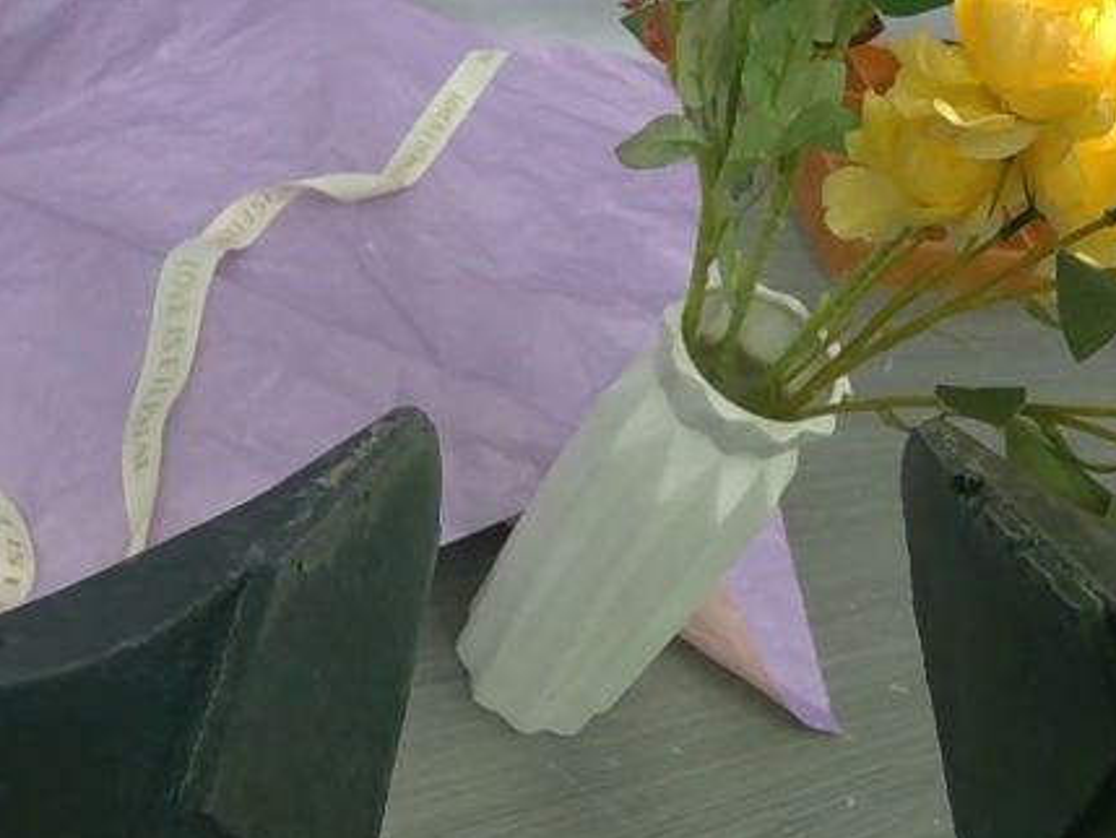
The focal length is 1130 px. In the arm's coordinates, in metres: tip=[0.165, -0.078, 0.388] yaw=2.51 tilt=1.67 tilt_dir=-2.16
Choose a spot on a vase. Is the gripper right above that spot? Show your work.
Vase: at (672, 472)
Going straight down, the gripper lands: below the picture
Offset right in the picture ≈ 0.077 m
Offset up in the picture ≈ 0.143 m
Picture right, in the arm's axes = (cos(yaw), sin(yaw)) = (cos(2.51), sin(2.51)) = (-0.807, 0.590)
Picture up, in the arm's axes = (-sin(yaw), cos(yaw)) = (-0.590, -0.807)
Move = offset right * picture right + offset up * picture up = 0.077 * (-0.807, 0.590) + 0.143 * (-0.590, -0.807) = (-0.147, -0.070) m
Goal = tip + move = (0.165, -0.078) + (-0.147, -0.070) = (0.018, -0.148) m
Distance to move = sqrt((-0.147)^2 + (-0.070)^2) = 0.163 m
Lined up (within 0.02 m)? 0.163 >= 0.02, so no
